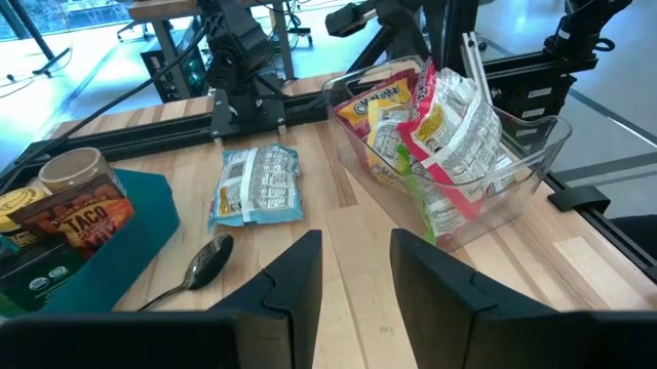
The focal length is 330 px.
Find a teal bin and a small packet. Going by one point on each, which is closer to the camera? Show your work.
Teal bin: at (92, 292), depth: about 31.2 cm
Small packet: at (257, 199), depth: about 39.2 cm
Compare the depths: 31.2 < 39.2
Answer: teal bin
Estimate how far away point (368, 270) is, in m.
0.34
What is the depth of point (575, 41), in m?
0.59
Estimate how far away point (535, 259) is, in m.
0.33
